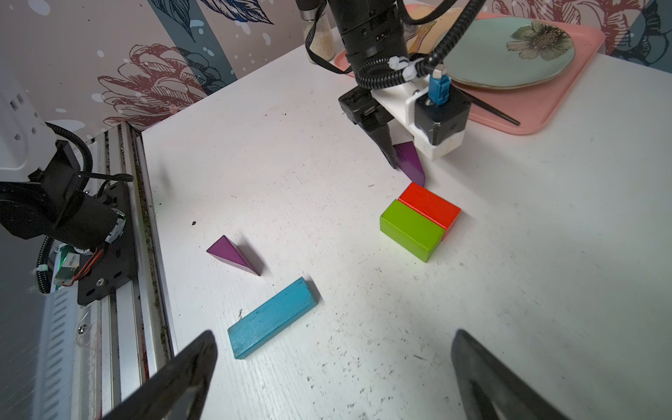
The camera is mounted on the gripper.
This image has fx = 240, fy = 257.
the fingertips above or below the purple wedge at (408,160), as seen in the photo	below
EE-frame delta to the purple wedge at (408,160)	3.5 inches to the right, 0.2 inches up and 8.9 inches forward
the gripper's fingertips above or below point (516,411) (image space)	above
